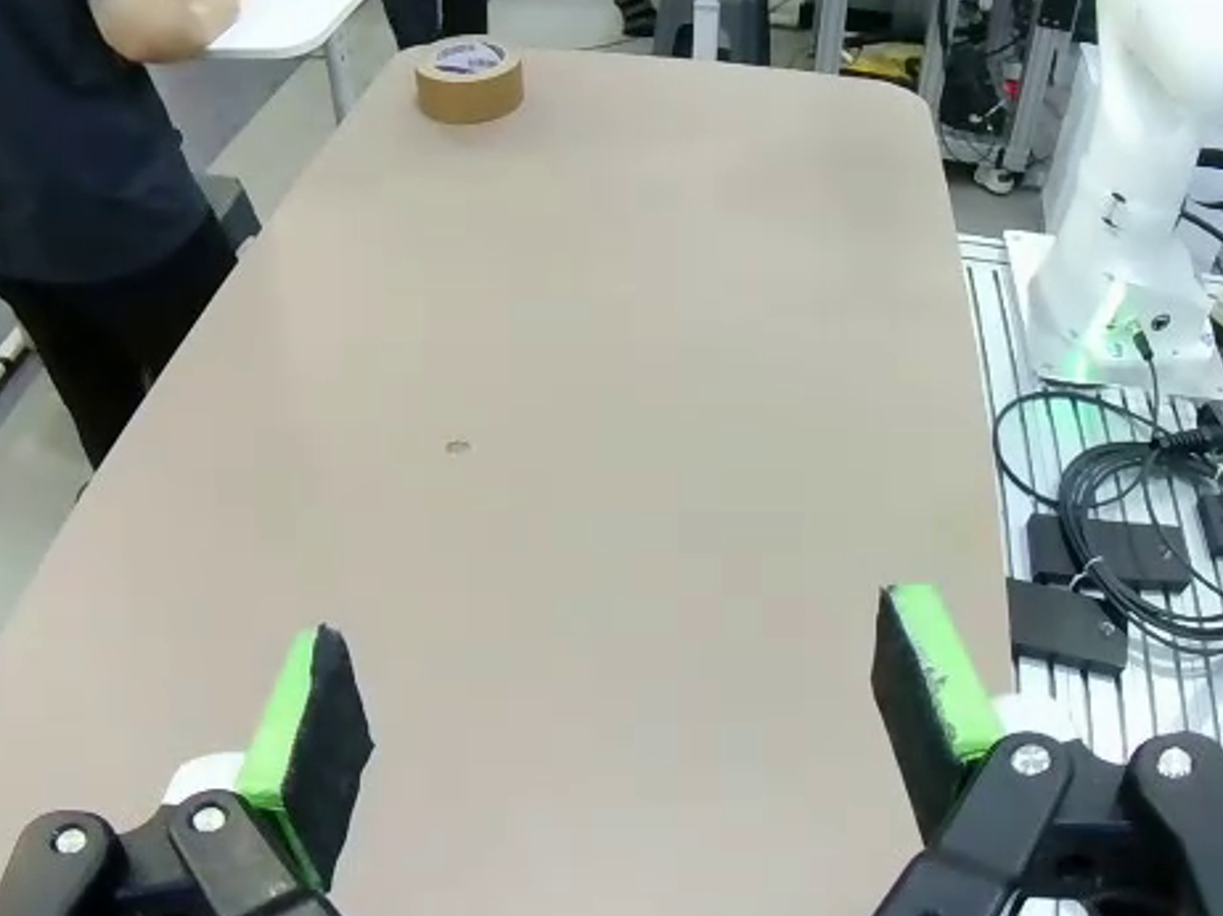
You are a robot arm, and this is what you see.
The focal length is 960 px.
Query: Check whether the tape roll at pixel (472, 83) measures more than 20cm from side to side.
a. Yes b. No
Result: b. No
